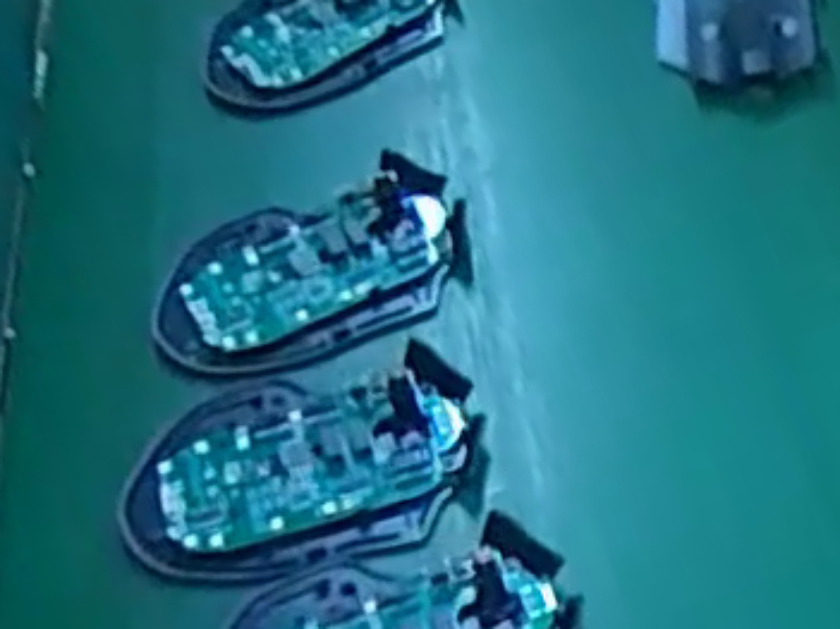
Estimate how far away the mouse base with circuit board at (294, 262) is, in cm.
51.0
